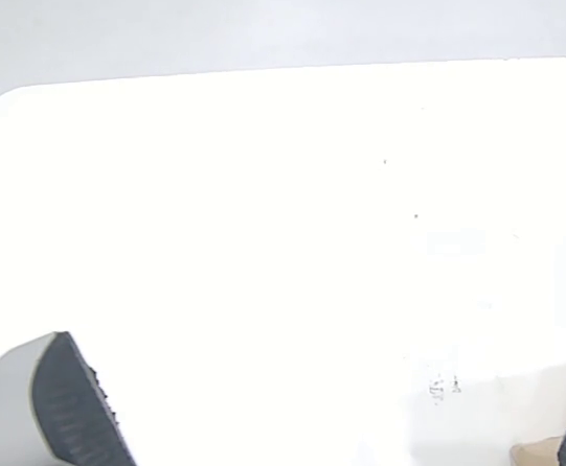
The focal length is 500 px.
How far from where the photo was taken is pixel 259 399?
0.358 metres

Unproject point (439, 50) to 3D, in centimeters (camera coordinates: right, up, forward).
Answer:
(37.0, 42.5, 124.7)

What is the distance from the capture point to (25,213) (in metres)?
0.457

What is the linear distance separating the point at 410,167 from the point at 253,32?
0.989 meters

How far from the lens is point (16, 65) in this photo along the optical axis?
4.442 feet

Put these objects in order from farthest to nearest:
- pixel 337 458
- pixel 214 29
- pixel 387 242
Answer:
pixel 214 29 > pixel 387 242 > pixel 337 458

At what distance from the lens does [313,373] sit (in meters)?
0.365

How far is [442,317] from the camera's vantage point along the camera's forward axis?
0.377 meters

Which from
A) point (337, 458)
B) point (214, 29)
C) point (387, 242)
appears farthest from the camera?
point (214, 29)

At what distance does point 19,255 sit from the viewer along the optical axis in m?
0.440

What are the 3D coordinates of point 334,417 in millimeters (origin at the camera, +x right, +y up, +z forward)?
(36, -133, 347)

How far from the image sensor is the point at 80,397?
10.4 centimetres

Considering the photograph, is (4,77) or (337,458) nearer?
(337,458)

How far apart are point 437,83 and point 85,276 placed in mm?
347

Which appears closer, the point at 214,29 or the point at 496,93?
the point at 496,93

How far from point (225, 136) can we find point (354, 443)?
11.30 inches

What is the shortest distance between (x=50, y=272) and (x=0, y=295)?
0.043 m

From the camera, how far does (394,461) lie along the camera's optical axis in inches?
12.87

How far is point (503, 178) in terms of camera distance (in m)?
0.433

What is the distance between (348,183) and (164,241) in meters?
0.162

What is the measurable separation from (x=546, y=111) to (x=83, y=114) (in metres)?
0.414

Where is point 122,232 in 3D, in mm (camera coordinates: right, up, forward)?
(-133, -1, 443)

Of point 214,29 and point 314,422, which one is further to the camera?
point 214,29
